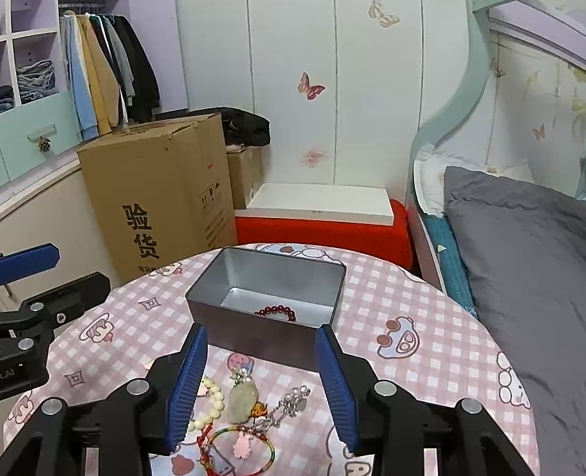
The point at (349, 279) appears at a camera distance of thirty-nine centimetres.
Between the point at (361, 75) and the point at (321, 164), the one lying at greater depth is the point at (321, 164).
The distance separating the point at (21, 380) and the point at (475, 192) is roughly one hundred twenty-eight centimetres.
Comparing how far the point at (267, 48) and the point at (475, 192) are from the camera, the farther is the point at (267, 48).
Straight-line distance, the point at (321, 164) to the point at (468, 126): seventy-seven centimetres.
The direct distance between the point at (361, 75) and the point at (267, 48) works out to forty-four centimetres.
